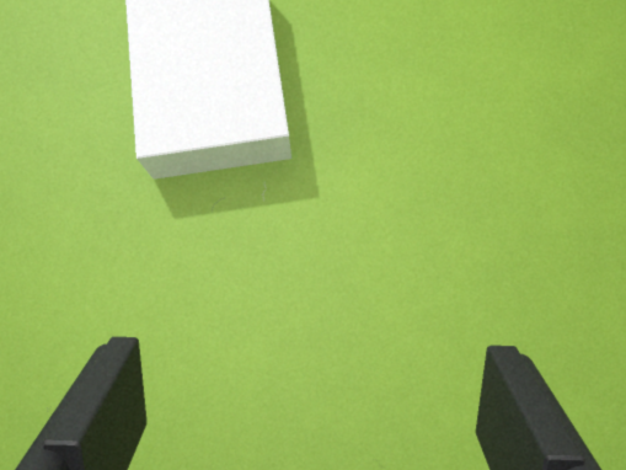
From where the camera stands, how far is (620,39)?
0.969ft

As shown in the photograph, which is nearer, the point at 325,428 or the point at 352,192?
the point at 325,428

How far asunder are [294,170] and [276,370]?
9.6 cm

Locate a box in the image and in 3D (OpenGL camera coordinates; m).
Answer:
(204,71), at (-0.051, 0.076, -0.263)

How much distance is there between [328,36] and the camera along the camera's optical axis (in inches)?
11.77

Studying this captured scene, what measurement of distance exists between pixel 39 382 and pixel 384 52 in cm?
23.2

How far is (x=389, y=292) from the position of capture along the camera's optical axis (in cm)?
26.4

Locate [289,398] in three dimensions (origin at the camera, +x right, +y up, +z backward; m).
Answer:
(-0.010, -0.072, -0.252)

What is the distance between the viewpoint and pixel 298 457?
0.25 metres

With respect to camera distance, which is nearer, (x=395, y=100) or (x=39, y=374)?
(x=39, y=374)

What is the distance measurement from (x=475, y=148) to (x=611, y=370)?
0.12m

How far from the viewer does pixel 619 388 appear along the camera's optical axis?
0.25m

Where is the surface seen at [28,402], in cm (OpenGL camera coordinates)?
(-12.8, -7.5, -25.3)

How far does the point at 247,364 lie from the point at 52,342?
0.09 meters

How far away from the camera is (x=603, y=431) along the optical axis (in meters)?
0.25

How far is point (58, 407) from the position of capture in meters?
0.11

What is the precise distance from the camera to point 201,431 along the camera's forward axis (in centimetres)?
24.9

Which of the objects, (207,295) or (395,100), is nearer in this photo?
(207,295)
